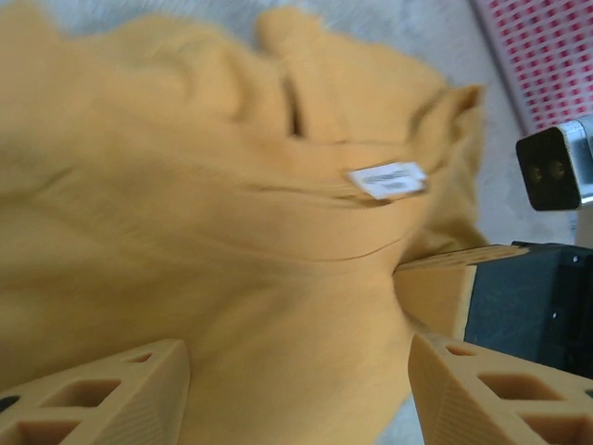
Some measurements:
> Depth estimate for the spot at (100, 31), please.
I'd estimate 12.6 cm.
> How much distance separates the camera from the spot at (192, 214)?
Around 11.5 cm.
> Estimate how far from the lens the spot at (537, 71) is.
Looks like 36.8 cm.
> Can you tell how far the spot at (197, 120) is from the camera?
It's roughly 11.5 cm from the lens.
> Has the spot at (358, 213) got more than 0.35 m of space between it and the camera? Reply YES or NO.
NO
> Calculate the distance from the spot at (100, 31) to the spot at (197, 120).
~5.3 cm
